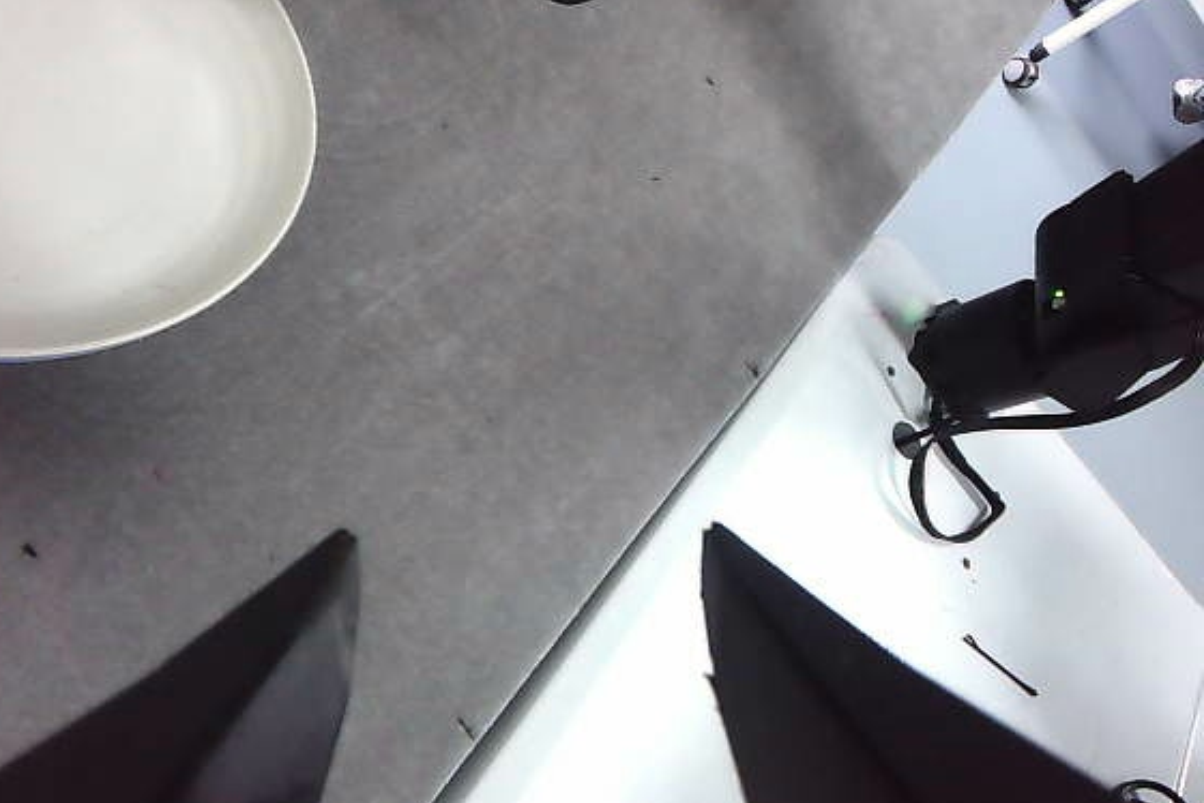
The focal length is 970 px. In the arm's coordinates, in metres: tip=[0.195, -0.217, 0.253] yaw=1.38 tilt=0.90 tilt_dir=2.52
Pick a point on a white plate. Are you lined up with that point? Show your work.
White plate: pixel (24, 106)
Where the gripper would land if it went straight down: (204, 691)
Gap right in the picture ≈ -0.086 m
Gap up in the picture ≈ 0.178 m
Picture right, in the arm's axes = (cos(yaw), sin(yaw)) = (cos(1.38), sin(1.38)) = (0.190, 0.982)
Picture up, in the arm's axes = (-sin(yaw), cos(yaw)) = (-0.982, 0.190)
Move = gap right × picture right + gap up × picture up = -0.086 × (0.190, 0.982) + 0.178 × (-0.982, 0.190) = (-0.191, -0.051) m
Goal = tip + move = (0.195, -0.217) + (-0.191, -0.051) = (0.004, -0.268) m
Length of the move = √((-0.191)² + (-0.051)²) = 0.198 m
Lined up (within 0.02 m)? 0.198 ≥ 0.02, so no
